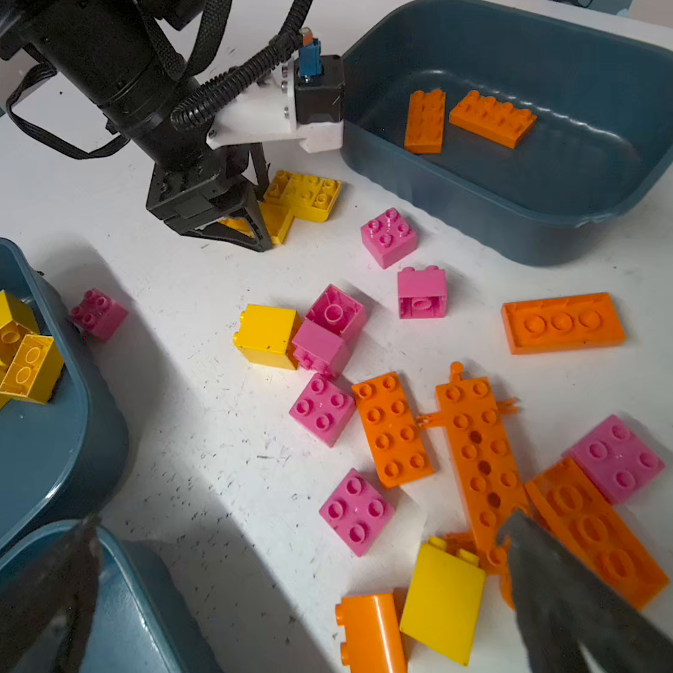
Q1. In the camera image, which side of the orange brick at 584,522 is the hand on: right or left?
A1. Left

Q2. If the goal is to move the gripper toward the pink square lego at 613,456, is the correct sideways direction left or right?
A2. Right

